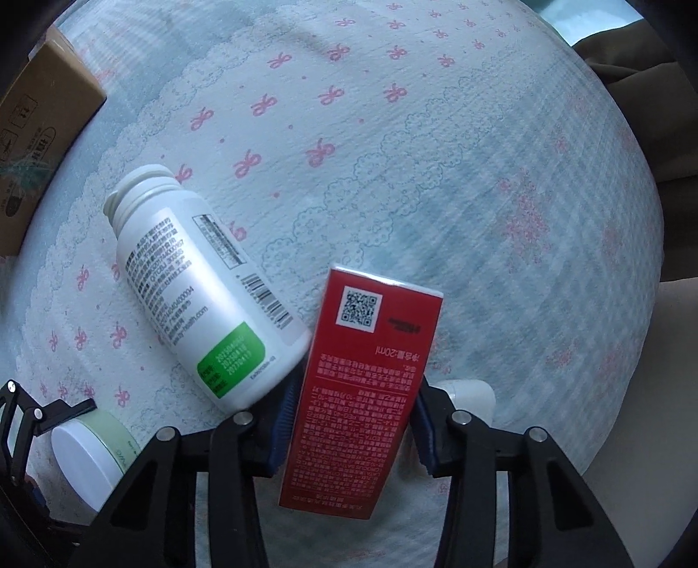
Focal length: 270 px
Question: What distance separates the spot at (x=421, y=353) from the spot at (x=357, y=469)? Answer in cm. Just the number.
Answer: 4.9

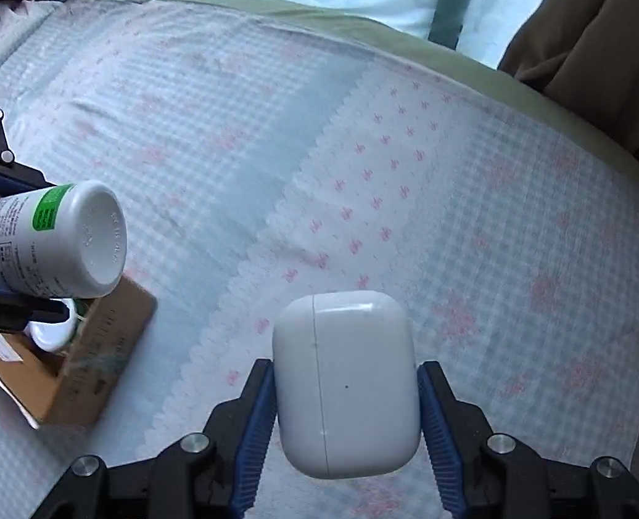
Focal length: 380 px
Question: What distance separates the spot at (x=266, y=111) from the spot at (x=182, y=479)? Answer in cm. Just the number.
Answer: 49.0

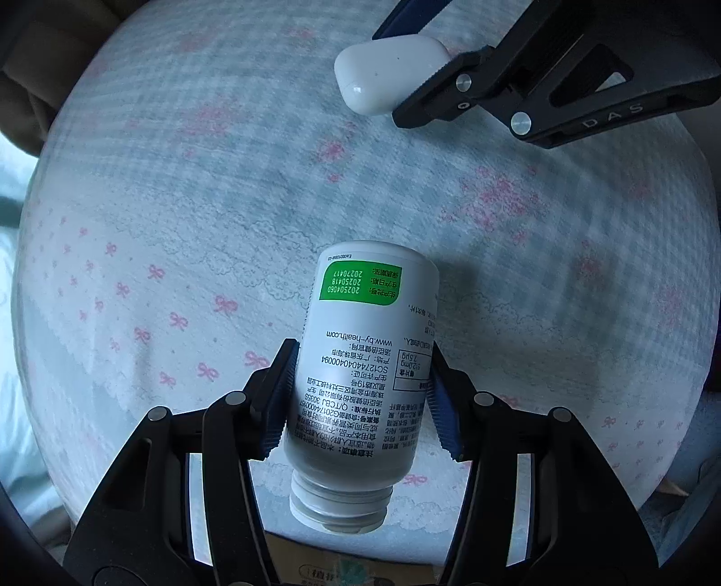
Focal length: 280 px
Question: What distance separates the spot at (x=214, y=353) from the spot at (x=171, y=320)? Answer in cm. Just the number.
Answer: 4.1

